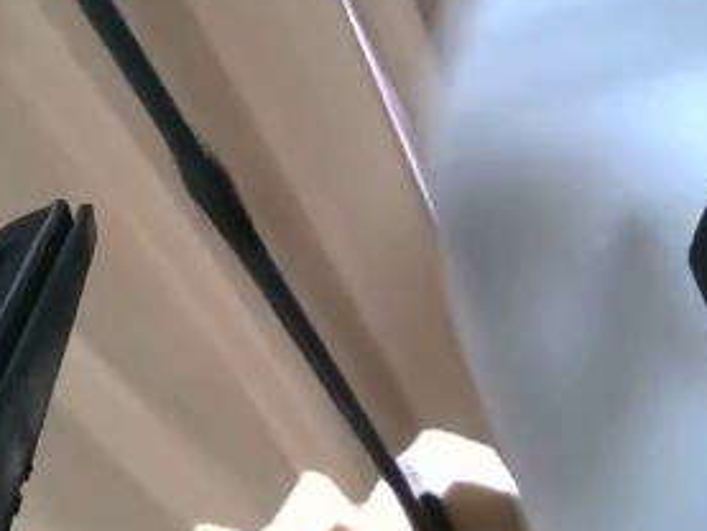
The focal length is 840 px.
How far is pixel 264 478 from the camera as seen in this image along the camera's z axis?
1.23m

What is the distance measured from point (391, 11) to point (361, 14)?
27mm

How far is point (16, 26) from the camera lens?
70.1 centimetres

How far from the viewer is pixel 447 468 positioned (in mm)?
1365

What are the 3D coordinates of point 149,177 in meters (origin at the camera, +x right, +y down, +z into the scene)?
(-0.198, -0.085, 0.806)

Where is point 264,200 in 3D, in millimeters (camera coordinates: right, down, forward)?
(-99, -71, 919)

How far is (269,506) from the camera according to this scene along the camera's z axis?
4.228 feet

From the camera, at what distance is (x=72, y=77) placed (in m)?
0.72

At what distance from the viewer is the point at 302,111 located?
840 millimetres

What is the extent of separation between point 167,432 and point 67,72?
1.666ft

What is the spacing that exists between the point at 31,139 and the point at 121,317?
0.786 ft

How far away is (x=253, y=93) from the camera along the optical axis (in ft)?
2.74

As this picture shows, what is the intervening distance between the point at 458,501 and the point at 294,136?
0.72 meters

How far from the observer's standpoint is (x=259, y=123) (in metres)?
0.87

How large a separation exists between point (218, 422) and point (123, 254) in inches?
12.25

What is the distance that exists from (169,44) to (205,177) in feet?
0.71

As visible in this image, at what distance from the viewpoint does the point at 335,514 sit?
4.449 ft

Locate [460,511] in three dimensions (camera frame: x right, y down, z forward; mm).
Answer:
(163, 382, 1316)
